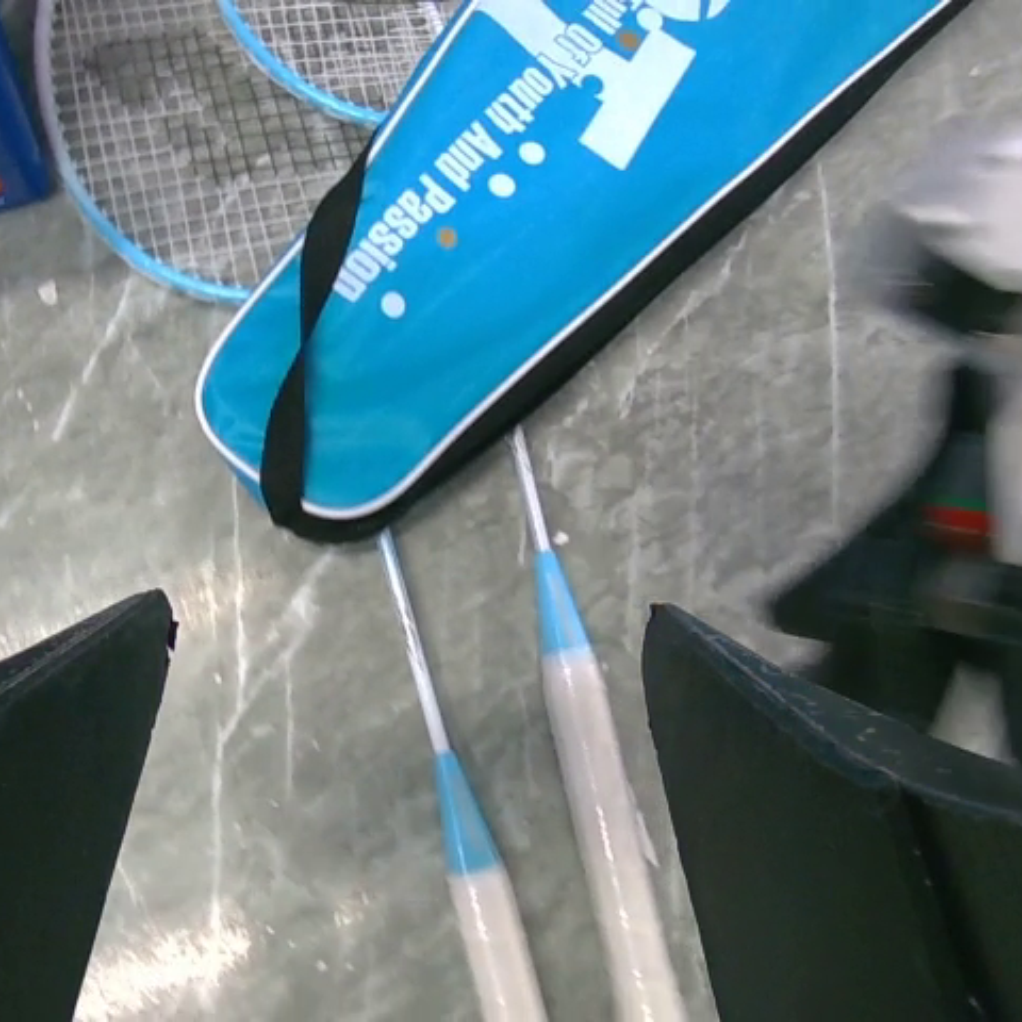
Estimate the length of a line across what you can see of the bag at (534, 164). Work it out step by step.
Actual size ≈ 15.3 cm
Endpoints: (430, 50), (654, 295)
Size in pixels = √((654 − 430)² + (295 − 50)²) = 332 px
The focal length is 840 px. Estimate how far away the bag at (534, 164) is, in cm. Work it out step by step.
Distance from the camera = focal length × actual size / size in pixels = 840 × 15.3 / 332 = 38.7 cm
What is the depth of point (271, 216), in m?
0.394
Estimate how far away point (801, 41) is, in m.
0.417
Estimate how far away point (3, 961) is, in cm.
9.3
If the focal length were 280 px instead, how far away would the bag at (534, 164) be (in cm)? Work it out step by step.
Distance from the camera = focal length × actual size / size in pixels = 280 × 15.3 / 332 = 12.9 cm
